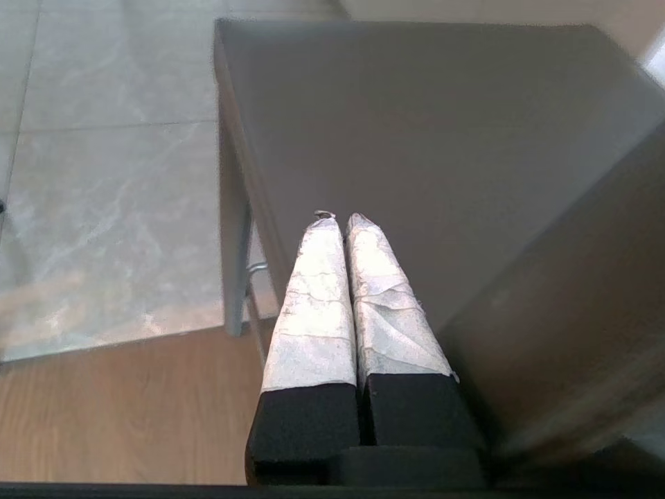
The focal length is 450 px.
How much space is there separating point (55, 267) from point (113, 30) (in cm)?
90.3

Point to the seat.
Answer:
(426, 125)

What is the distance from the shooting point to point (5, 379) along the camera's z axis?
0.702 metres

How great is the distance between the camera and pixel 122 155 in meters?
1.053

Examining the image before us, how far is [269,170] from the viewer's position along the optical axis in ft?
0.973

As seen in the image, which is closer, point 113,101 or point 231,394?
point 231,394

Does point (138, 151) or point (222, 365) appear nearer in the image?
point (222, 365)

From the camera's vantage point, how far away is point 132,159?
1.052 m

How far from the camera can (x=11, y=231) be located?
0.872 metres

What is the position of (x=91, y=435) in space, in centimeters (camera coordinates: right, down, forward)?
(-38.4, 29.6, 67.9)

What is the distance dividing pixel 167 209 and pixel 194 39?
72.5 cm

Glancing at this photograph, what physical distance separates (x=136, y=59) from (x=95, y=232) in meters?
0.662

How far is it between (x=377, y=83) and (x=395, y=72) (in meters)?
0.026

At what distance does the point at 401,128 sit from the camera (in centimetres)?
34.5

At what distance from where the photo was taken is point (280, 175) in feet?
0.968

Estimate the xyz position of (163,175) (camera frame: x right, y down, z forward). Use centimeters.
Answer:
(-39.9, -17.4, 103.6)

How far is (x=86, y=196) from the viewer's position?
3.145 ft

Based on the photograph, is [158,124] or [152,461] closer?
[152,461]
